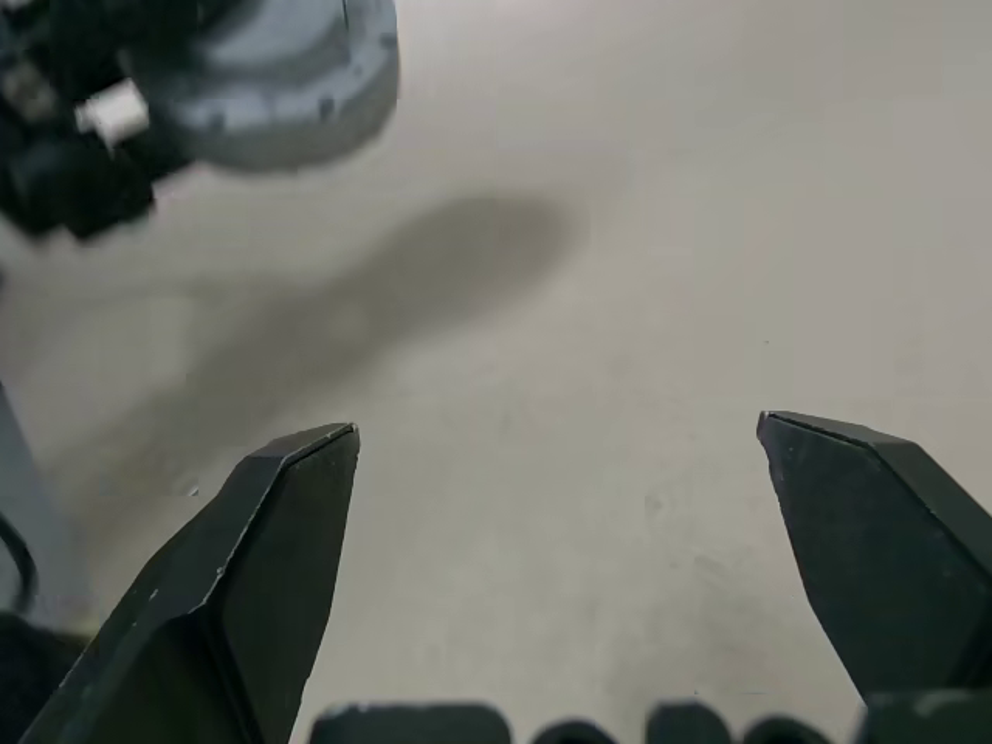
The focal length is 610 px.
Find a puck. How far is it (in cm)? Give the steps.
Location: (287, 78)
Edges: (138, 86), (397, 86)
Span in pixels = 397 - 138 = 259 px
Physical span ≈ 8.0 cm
Depth = focal length × physical span / span in pixels = 610 × 8.0 / 259 = 18.8 cm
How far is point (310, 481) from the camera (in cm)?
8.2
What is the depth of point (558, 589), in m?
0.17
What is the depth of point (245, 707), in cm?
6.3
